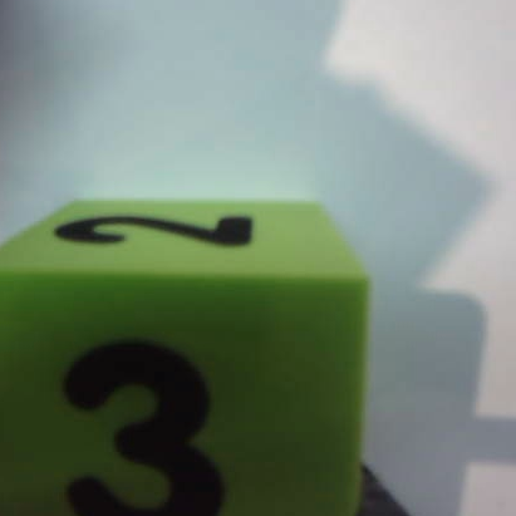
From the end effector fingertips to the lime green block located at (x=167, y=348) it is 4 cm.
